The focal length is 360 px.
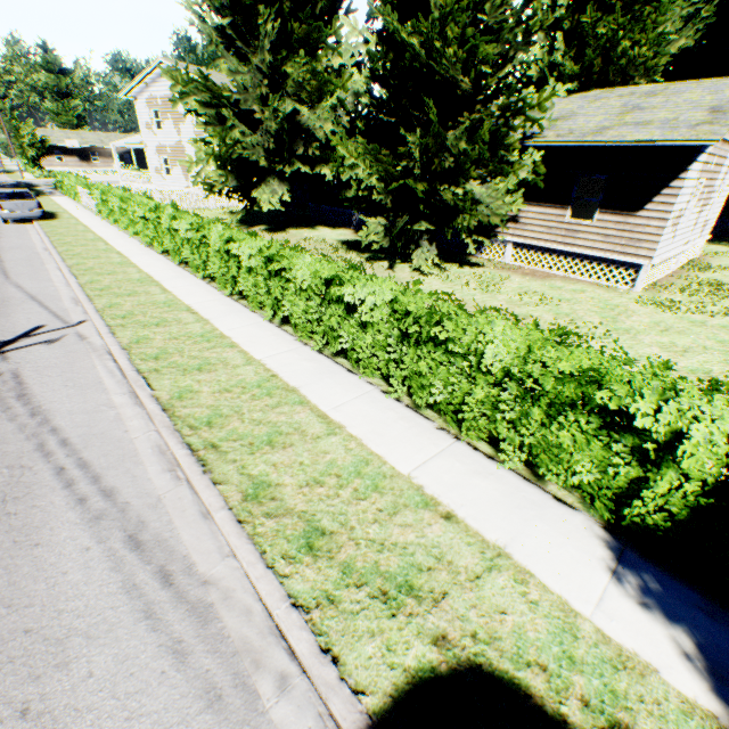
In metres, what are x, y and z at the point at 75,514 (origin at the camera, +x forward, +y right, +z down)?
(4.16, -3.29, 1.71)

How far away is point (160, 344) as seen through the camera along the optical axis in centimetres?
771

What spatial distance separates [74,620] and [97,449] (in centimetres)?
245

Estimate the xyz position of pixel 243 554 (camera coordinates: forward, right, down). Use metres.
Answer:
(3.69, -1.23, 1.92)

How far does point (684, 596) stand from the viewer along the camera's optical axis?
3488 millimetres

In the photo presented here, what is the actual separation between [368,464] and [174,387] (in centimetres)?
374

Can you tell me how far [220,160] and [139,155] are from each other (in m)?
67.8

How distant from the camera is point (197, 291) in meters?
10.9

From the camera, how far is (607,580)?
3.60 metres

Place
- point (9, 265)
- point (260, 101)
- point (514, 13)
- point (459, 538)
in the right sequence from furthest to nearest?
point (260, 101)
point (9, 265)
point (514, 13)
point (459, 538)

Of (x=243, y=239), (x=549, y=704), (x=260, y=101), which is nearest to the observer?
(x=549, y=704)

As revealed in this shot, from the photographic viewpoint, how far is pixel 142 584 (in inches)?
138

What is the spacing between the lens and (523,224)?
14945 mm

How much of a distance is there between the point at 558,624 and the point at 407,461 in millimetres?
2278

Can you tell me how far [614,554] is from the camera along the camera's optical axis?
385 centimetres

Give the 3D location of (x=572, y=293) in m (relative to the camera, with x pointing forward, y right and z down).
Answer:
(12.38, 7.06, -2.42)

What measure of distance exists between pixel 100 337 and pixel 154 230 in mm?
8464

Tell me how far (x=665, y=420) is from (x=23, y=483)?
7.15 metres

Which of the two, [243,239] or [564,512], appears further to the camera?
[243,239]

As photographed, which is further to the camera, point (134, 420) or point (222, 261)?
point (222, 261)

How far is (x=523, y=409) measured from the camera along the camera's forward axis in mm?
4512

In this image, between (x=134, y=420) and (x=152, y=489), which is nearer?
(x=152, y=489)

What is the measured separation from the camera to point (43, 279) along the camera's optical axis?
11664 millimetres
